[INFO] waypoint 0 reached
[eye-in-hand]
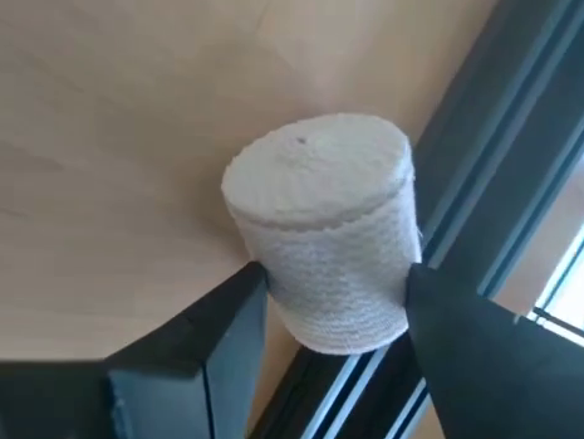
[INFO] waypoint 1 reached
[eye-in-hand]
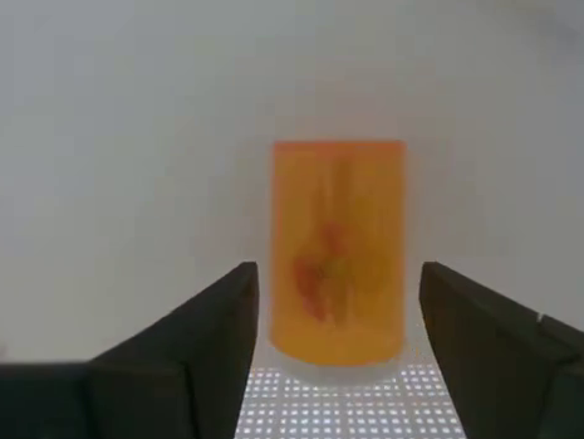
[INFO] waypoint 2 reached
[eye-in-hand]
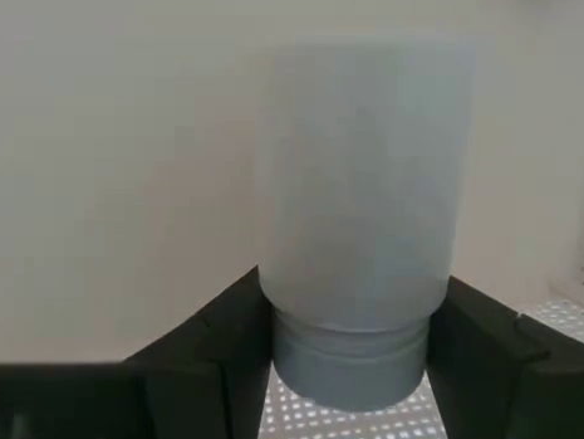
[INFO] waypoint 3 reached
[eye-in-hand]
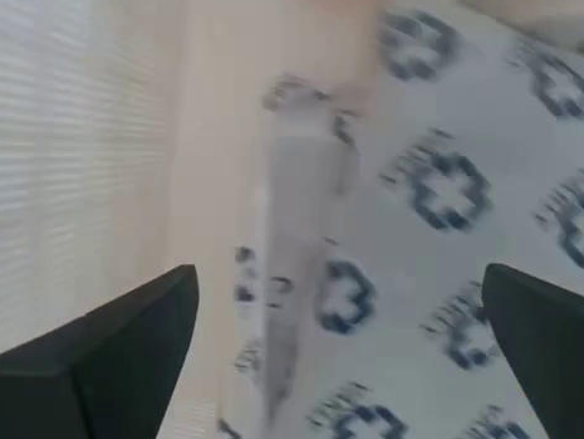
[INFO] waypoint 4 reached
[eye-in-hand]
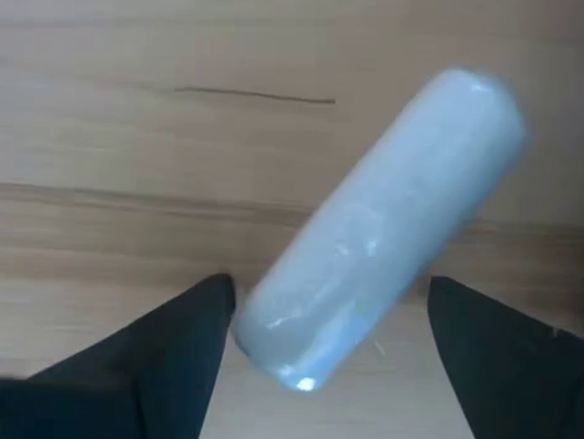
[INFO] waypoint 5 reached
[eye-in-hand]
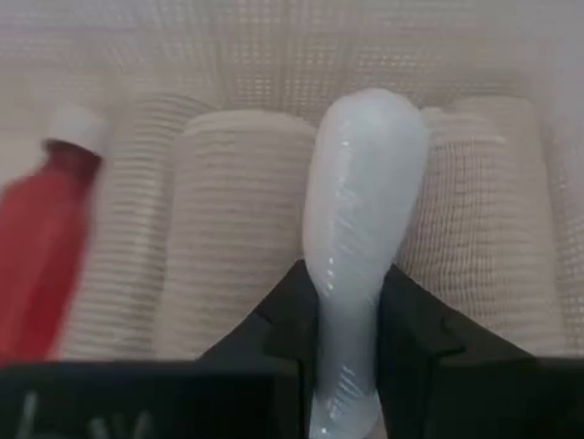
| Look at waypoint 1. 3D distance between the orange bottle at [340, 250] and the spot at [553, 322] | 74 millimetres |
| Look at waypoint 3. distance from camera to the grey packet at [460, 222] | 123 millimetres |
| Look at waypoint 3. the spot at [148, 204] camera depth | 178 millimetres |
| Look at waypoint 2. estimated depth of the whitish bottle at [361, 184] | 72 millimetres |
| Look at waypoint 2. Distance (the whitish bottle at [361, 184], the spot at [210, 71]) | 74 millimetres |
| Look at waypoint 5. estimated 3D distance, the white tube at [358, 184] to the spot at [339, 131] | 11 millimetres |
